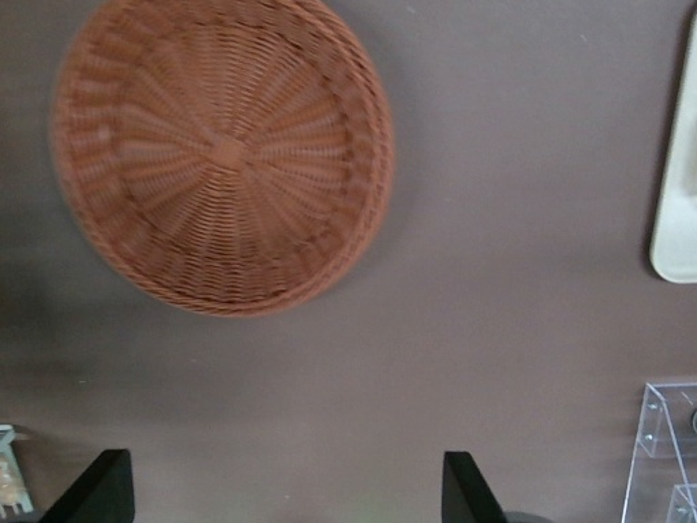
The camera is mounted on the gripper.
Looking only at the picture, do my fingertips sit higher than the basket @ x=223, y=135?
No.

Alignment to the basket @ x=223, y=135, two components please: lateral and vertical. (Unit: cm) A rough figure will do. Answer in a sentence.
Adjust 9 centimeters left and 14 centimeters up.

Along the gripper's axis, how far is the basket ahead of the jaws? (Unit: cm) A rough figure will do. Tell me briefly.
About 35 centimeters, forward only.

